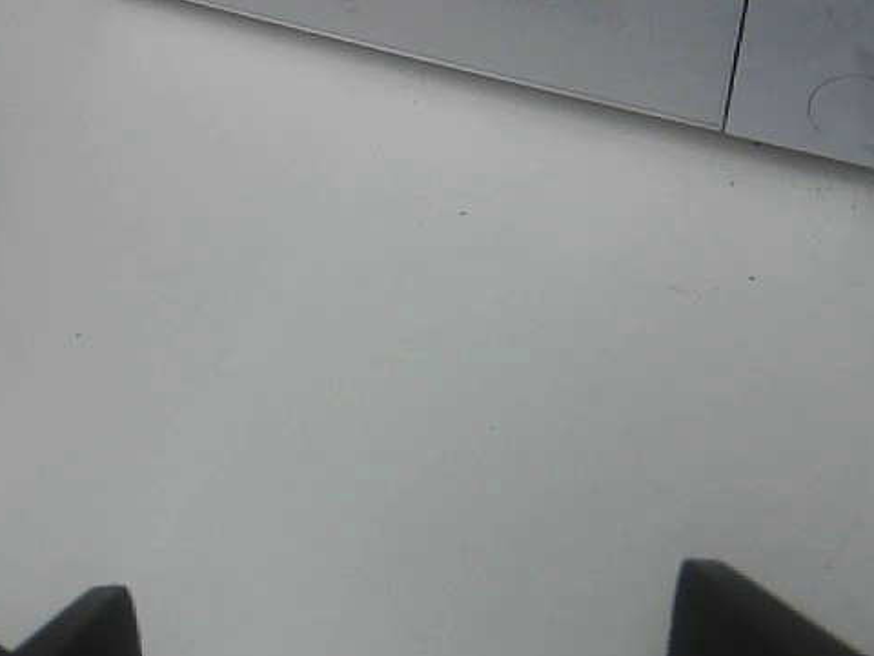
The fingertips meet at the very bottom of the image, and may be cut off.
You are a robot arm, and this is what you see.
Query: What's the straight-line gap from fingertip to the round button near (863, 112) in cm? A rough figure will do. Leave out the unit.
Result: 29
